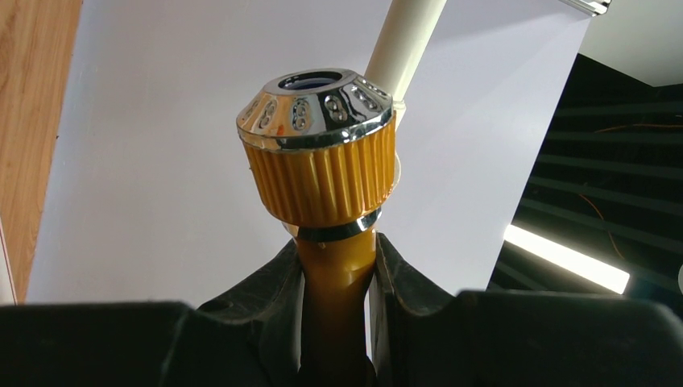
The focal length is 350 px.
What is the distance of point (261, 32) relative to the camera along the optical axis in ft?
2.06

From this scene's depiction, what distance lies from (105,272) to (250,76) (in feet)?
1.53

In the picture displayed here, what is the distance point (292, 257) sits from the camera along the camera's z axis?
106mm

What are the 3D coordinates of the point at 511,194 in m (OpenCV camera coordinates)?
(0.406, 0.007, 0.807)

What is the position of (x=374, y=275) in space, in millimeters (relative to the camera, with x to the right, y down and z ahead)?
(11, 25, 104)

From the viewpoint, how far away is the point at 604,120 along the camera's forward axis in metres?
1.77

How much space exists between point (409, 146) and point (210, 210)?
42.4cm

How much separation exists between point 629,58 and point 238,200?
5.336ft

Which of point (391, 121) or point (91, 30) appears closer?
point (391, 121)

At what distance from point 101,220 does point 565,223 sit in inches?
82.17

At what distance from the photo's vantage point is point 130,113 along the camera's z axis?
61.0 cm

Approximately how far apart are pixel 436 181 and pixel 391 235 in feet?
0.51

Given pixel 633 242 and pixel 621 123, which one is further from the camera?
pixel 621 123

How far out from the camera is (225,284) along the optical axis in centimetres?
71.2

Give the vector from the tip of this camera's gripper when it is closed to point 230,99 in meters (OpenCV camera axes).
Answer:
(-0.193, -0.189, 0.490)

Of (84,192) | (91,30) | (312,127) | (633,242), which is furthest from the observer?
(633,242)

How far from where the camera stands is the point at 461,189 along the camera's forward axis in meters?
0.78

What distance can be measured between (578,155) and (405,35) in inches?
83.86

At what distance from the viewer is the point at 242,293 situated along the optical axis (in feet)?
0.26

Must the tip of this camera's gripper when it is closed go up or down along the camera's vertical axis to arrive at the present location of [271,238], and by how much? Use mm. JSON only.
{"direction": "down", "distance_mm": 78}

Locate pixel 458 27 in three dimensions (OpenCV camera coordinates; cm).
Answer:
(24.5, -33.3, 69.6)

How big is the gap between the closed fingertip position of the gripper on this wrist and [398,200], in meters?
0.61

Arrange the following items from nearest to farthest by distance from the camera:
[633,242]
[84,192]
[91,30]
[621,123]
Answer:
[91,30], [84,192], [633,242], [621,123]

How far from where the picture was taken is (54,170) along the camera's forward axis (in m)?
0.59

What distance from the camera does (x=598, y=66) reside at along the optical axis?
173.8 centimetres

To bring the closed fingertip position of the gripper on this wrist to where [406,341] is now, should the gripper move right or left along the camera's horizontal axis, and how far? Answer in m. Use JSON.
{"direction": "right", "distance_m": 0.016}

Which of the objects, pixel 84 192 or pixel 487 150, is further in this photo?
pixel 487 150
